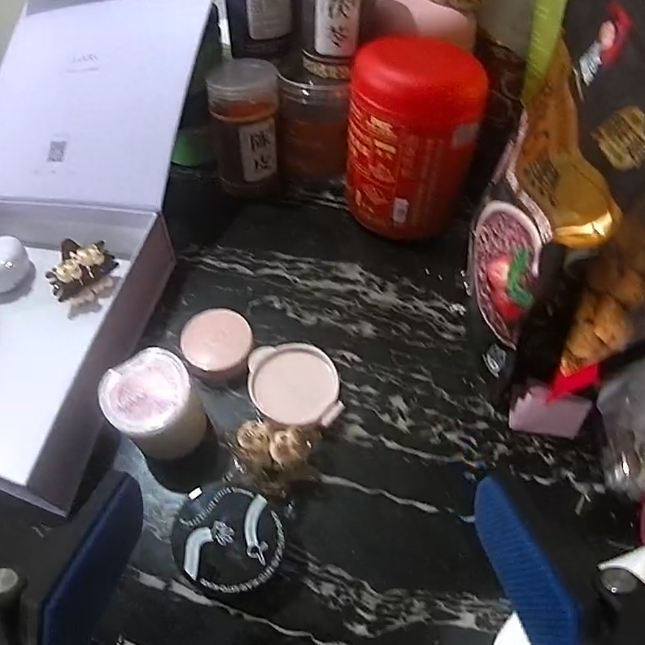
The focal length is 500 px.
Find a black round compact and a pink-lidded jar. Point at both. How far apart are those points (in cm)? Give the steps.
Black round compact: pixel (228, 536), depth ~ 26.1 cm
Pink-lidded jar: pixel (151, 403), depth ~ 27.7 cm
Difference across the image ~ 8.6 cm
Depth difference = 27.7 - 26.1 = 1.6 cm
Straight-line distance = sqrt(difference across the image**2 + depth difference**2) = sqrt(8.6**2 + 1.6**2) = 8.7 cm
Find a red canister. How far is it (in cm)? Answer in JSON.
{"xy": [418, 95], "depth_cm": 30.4}
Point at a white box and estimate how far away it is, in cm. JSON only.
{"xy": [84, 110], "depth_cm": 36.2}
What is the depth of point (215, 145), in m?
0.419
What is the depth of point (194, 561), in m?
0.253
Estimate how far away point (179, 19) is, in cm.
34.5
